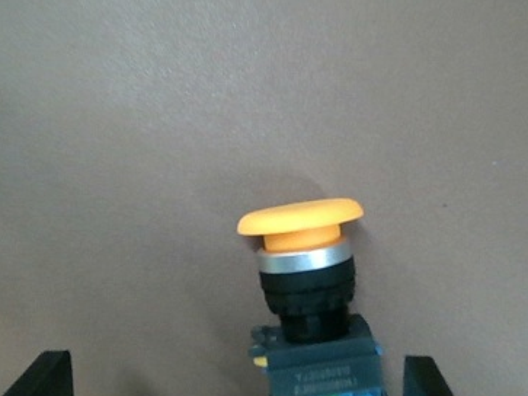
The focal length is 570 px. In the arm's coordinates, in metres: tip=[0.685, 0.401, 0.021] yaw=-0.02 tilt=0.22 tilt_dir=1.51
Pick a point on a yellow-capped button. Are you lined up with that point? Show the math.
Yellow-capped button: at (313, 357)
Spot straight below the gripper: (246, 347)
Gap right in the image ~ 0.020 m
Gap up in the image ~ 0.003 m
Image right, in the arm's axes = (cos(yaw), sin(yaw)) = (cos(-0.02), sin(-0.02)) = (1.000, -0.020)
Image up, in the arm's axes = (-sin(yaw), cos(yaw)) = (0.020, 1.000)
Move = gap right * image right + gap up * image up = 0.020 * (1.000, -0.020) + 0.003 * (0.020, 1.000) = (0.020, 0.003) m
Goal = tip + move = (0.685, 0.401) + (0.020, 0.003) = (0.705, 0.404) m
Distance to move = sqrt(0.020**2 + 0.003**2) = 0.02022 m
Lined up (within 0.02 m)? 0.02022 >= 0.02, so no
